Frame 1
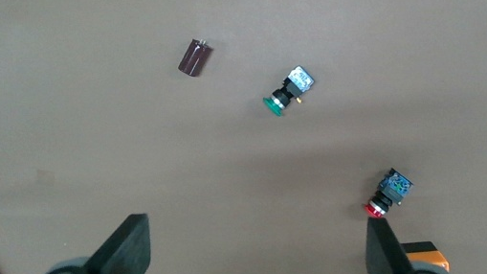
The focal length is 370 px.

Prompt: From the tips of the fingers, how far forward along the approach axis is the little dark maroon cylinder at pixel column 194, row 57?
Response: ~403 mm.

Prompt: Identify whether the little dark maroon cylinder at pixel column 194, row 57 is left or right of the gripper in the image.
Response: Left.

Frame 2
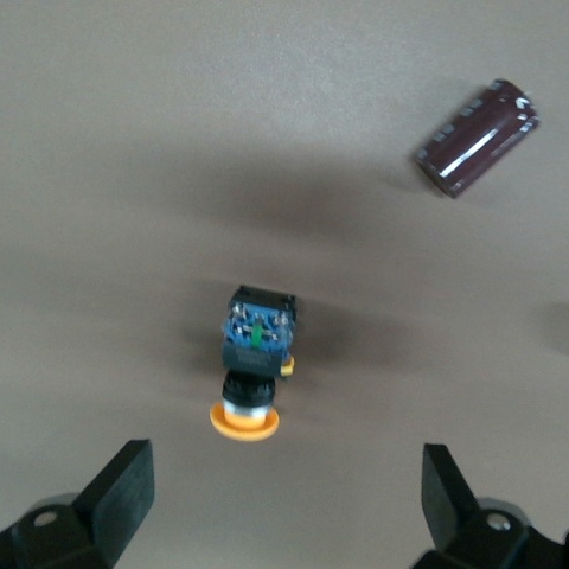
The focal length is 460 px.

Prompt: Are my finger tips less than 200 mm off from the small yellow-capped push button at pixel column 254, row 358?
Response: Yep.

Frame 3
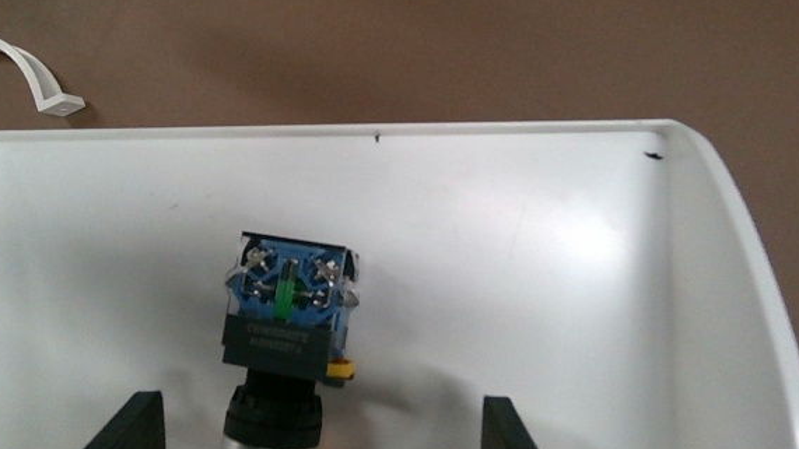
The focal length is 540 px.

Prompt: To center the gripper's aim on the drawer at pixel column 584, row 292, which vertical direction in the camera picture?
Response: Up.

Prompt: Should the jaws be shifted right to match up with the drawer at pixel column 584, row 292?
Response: Yep.

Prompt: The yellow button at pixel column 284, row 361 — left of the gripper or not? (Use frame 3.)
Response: Yep.

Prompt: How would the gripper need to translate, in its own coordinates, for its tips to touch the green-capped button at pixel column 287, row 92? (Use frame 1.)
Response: Right 17 mm, up 10 mm, forward 398 mm.

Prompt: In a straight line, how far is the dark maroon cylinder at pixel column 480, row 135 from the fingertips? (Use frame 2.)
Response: ~160 mm.

